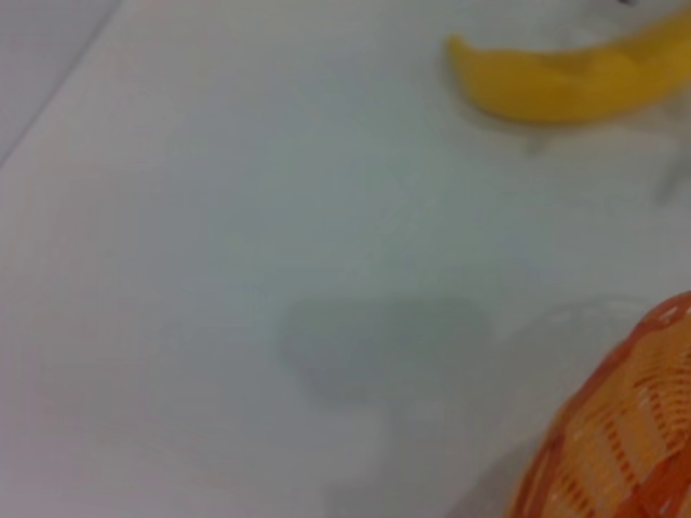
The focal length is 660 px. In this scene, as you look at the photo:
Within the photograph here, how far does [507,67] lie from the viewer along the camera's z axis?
40.3 centimetres

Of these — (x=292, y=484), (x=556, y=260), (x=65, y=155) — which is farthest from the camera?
(x=65, y=155)

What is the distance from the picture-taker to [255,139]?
17.17 inches

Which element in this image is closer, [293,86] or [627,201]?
[627,201]

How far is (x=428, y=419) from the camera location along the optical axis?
1.043 ft

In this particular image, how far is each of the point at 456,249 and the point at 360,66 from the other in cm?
16.7

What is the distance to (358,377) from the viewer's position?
335 mm

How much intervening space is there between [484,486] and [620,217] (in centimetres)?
16.8

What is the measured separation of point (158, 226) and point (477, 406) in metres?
0.219

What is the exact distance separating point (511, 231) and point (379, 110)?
126mm

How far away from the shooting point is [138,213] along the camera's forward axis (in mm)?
416

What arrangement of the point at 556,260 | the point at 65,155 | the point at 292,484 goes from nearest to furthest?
the point at 292,484, the point at 556,260, the point at 65,155

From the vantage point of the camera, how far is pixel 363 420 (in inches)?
12.67

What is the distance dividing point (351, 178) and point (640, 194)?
0.542 feet

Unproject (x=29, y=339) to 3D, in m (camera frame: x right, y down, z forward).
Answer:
(-0.174, 0.044, 0.375)

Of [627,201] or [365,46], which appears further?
[365,46]

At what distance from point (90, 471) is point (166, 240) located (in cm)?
13.9

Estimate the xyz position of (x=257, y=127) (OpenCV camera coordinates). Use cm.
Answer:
(-5.4, -9.0, 44.2)

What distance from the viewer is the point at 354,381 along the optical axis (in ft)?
1.094

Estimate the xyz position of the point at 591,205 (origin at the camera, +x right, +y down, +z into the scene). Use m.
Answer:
(0.142, -0.032, 0.371)

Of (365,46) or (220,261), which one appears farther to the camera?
(365,46)

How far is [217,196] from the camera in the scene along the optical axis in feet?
1.357

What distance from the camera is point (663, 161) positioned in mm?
380
